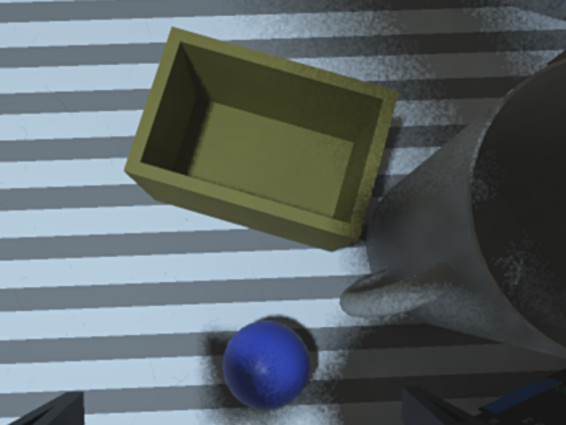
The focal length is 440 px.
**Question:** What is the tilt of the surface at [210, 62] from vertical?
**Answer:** 0 deg.

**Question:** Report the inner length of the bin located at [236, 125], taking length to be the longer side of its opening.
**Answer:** 3.6 inches.

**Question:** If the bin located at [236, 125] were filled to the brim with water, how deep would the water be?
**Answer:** 2.2 inches.

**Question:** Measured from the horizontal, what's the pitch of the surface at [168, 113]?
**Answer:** 90 deg.

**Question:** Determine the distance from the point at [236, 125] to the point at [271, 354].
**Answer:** 5.0 inches.

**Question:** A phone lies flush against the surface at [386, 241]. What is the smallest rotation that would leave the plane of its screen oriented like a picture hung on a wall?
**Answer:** 1 deg.

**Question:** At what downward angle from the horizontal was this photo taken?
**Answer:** 79 deg.

